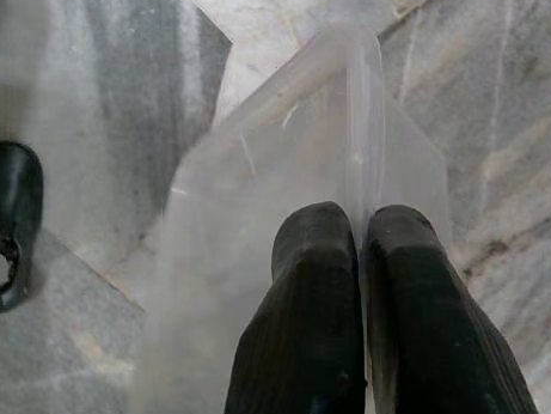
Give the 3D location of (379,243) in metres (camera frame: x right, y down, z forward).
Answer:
(0.017, 0.006, 0.078)

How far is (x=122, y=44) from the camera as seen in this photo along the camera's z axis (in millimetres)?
582

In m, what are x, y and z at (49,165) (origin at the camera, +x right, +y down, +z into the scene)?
(-0.265, -0.049, 0.589)

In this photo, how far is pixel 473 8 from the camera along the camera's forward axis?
2.130ft

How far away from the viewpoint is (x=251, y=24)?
23.65 inches

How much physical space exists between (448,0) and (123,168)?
19.17 inches

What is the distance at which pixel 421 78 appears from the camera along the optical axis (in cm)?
65.1

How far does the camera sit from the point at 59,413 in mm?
639

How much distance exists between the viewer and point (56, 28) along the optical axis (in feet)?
1.862

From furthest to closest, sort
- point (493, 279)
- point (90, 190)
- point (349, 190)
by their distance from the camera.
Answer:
1. point (493, 279)
2. point (90, 190)
3. point (349, 190)

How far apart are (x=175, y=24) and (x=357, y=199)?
0.557m

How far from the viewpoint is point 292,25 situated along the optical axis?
0.608 meters

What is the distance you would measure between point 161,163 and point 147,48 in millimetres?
139

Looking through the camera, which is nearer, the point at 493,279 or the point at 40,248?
the point at 40,248

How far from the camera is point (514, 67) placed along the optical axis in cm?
67.7

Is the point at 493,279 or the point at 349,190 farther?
the point at 493,279

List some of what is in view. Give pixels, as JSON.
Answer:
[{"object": "clear plastic bag", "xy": [280, 168]}]

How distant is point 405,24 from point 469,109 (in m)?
0.154
